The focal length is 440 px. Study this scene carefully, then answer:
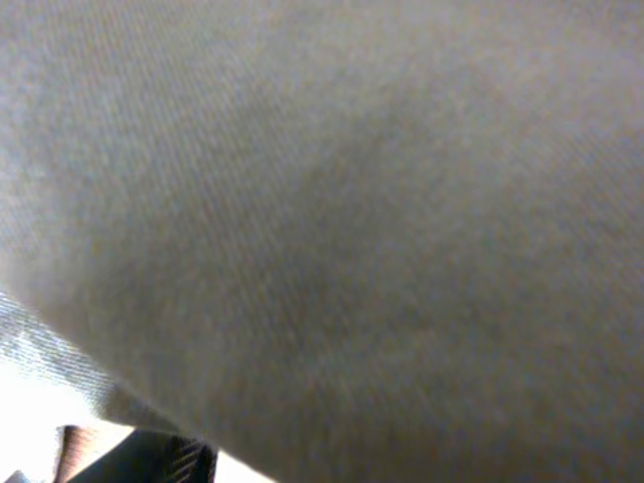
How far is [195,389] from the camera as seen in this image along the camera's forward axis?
0.067m

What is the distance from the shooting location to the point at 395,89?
8.0 cm

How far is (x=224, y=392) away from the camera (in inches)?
2.64

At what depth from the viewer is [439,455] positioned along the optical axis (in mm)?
57

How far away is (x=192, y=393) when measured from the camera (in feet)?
0.221

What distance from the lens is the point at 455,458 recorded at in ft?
0.189

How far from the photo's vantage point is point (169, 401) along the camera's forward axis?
6.8 cm

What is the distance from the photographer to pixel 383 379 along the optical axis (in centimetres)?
6.4

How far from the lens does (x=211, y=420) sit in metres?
0.066
